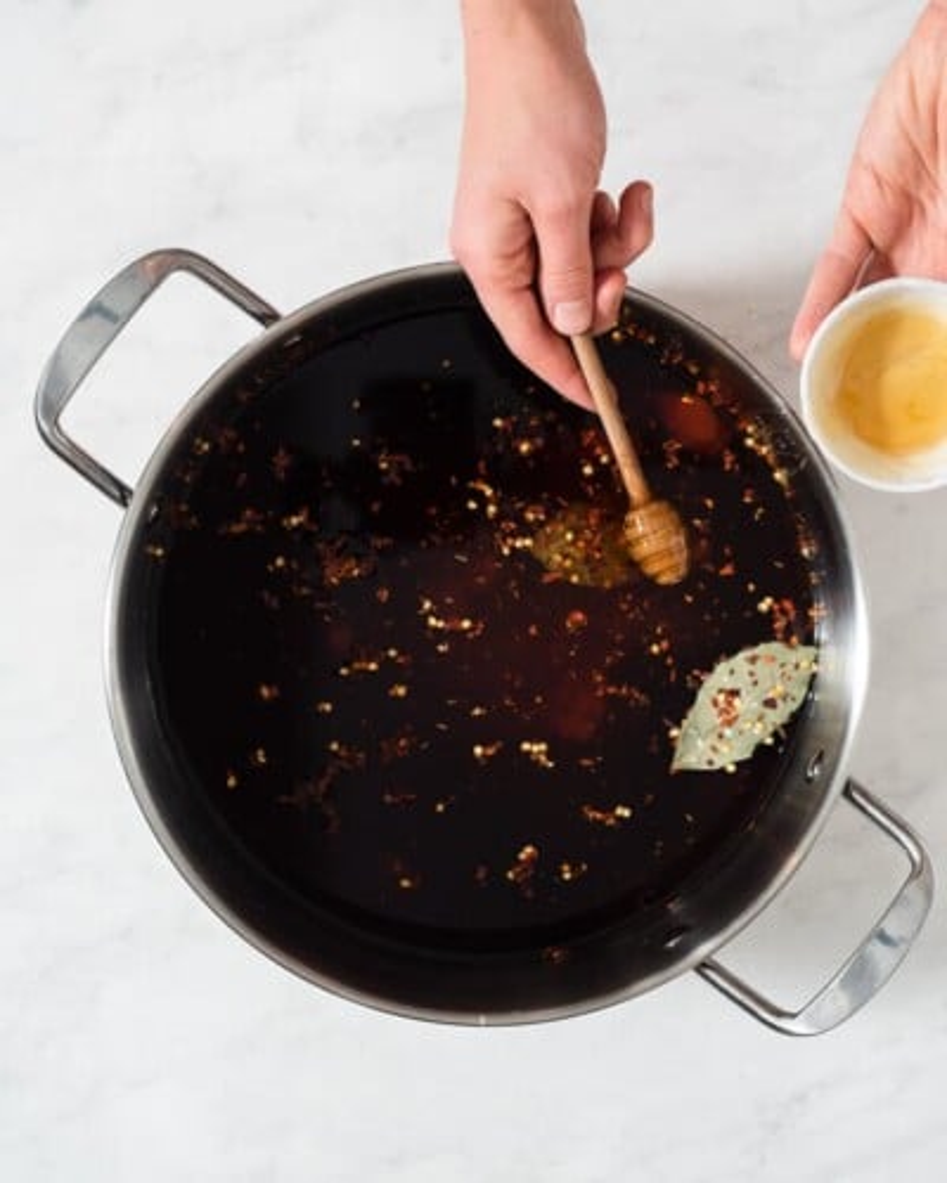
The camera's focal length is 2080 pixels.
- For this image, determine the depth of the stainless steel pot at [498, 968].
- The camera is 88.9 centimeters from the stainless steel pot at [498, 968].
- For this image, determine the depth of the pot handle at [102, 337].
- The camera is 83.1 centimeters from the pot handle at [102, 337].
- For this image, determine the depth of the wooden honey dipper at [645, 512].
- The camera is 85.7 centimeters from the wooden honey dipper at [645, 512].
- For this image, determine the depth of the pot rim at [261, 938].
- The camera is 84.7 centimeters from the pot rim at [261, 938].
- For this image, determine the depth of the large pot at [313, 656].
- The camera is 87.5 centimeters from the large pot at [313, 656].
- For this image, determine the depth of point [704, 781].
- The camera is 88.9 centimeters from point [704, 781].
